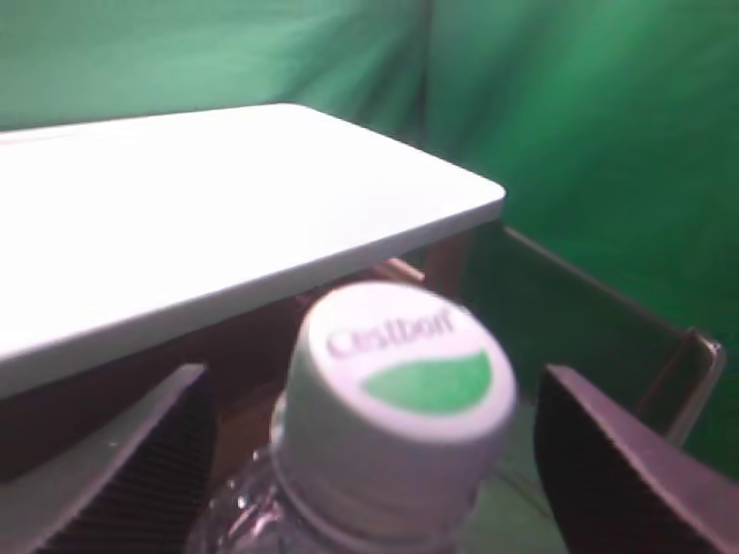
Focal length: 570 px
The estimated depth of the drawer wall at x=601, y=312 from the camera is 346 mm.
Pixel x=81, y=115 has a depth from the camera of 433 mm.
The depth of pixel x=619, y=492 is 85 mm.
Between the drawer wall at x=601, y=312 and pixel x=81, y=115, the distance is 394 mm.
